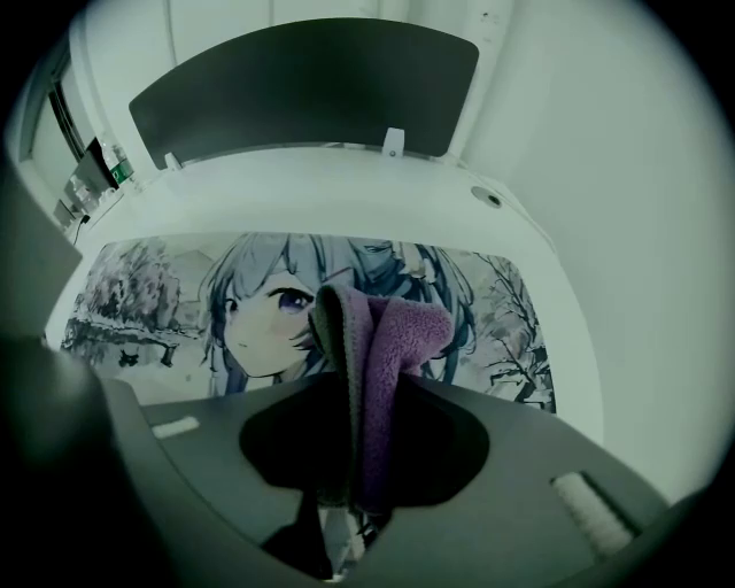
Operator: How much extra distance from the camera does the spot at pixel x=241, y=160 have compared with the folded purple cloth near x=379, y=345? (Unit: centimetres)
Robot: The difference in camera distance, the spot at pixel x=241, y=160 minus the folded purple cloth near x=379, y=345, is 18.5 cm.
Operator: How much extra distance from the camera does the spot at pixel x=416, y=156 have compared with the spot at pixel x=416, y=331? (Unit: centimetres)
Robot: The difference in camera distance, the spot at pixel x=416, y=156 minus the spot at pixel x=416, y=331, is 22.4 cm.
Operator: How much extra distance from the camera does the spot at pixel x=436, y=182 have compared with the spot at pixel x=418, y=362? (Unit: centimetres)
Robot: The difference in camera distance, the spot at pixel x=436, y=182 minus the spot at pixel x=418, y=362, is 17.8 cm.
Operator: Give the depth of the spot at pixel x=330, y=279 relative to the camera. (Unit: centimetres)
Robot: The spot at pixel x=330, y=279 has a depth from the camera of 14.8 cm.
Operator: From the camera, how far is the spot at pixel x=280, y=149? (Unit: centimetres)
Robot: Looking through the camera, the spot at pixel x=280, y=149 is about 29.7 cm away.
Operator: In the actual world, the spot at pixel x=436, y=182 is how far from the folded purple cloth near x=379, y=345? (Unit: centimetres)
Robot: The segment joining the spot at pixel x=436, y=182 and the folded purple cloth near x=379, y=345 has a length of 30.8 cm.
Operator: What is the true 3D distance from the spot at pixel x=241, y=160 to the spot at pixel x=416, y=156? (Unit: centimetres)
Robot: From the spot at pixel x=241, y=160 to the spot at pixel x=416, y=156 it is 37.8 cm.
